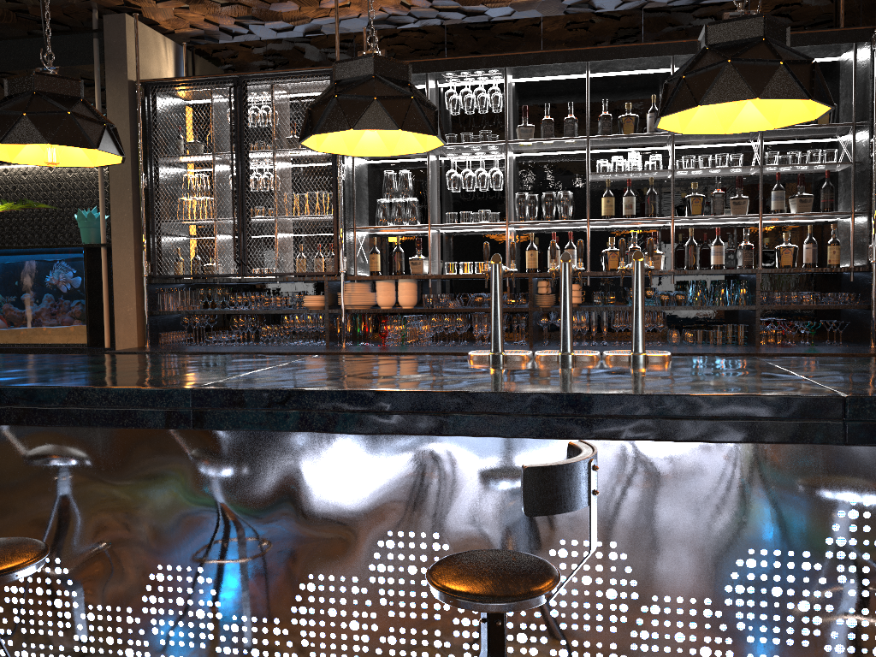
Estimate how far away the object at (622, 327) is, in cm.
536.0
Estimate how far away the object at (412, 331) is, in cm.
559.7
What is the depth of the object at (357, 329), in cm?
561.6
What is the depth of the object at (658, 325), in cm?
542.4
